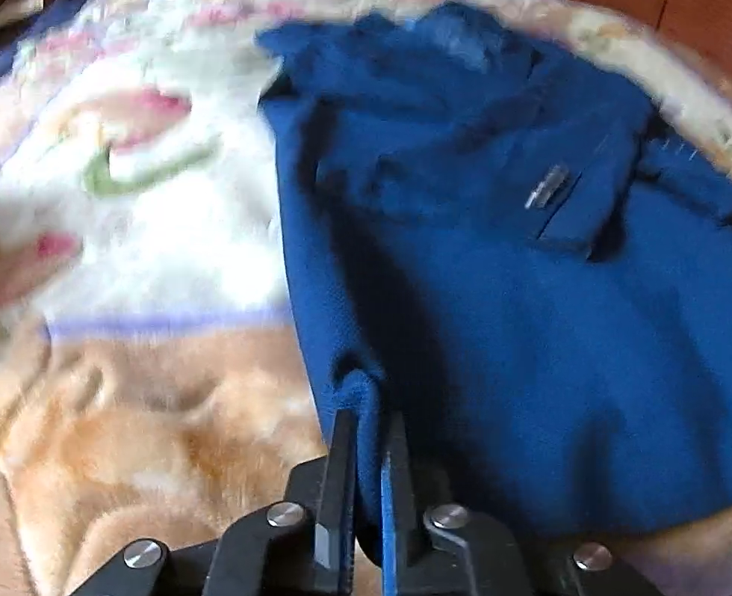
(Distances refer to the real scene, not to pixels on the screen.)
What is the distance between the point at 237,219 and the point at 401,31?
13.15 inches

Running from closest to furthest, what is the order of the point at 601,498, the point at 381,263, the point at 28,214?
the point at 601,498, the point at 381,263, the point at 28,214

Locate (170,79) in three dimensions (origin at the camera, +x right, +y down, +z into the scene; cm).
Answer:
(-18.9, -21.3, 38.4)

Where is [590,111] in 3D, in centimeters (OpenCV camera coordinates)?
(19.9, -16.8, 35.4)

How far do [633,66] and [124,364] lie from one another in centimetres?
82.7

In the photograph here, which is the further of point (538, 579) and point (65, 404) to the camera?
point (65, 404)

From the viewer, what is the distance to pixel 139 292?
19.7cm

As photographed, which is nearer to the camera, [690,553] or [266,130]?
[690,553]

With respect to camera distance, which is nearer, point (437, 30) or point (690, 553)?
point (690, 553)

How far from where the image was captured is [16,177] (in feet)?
0.875

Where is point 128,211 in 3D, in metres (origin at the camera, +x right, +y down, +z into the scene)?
(-0.138, -0.051, 0.241)

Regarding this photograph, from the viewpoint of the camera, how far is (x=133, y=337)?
0.175 meters

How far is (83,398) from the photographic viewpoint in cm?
13.6

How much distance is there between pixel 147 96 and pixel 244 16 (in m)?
0.318

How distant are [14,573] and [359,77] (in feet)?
1.243

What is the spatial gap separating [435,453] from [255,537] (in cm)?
8.7

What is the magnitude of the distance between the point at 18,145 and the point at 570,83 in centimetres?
52.6

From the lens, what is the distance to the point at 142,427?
5.12 inches

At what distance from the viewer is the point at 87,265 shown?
0.208 metres

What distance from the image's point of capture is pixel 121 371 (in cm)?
15.7

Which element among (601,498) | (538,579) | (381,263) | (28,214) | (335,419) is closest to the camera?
(538,579)

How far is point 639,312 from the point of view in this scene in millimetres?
192

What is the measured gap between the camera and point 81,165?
0.903 feet
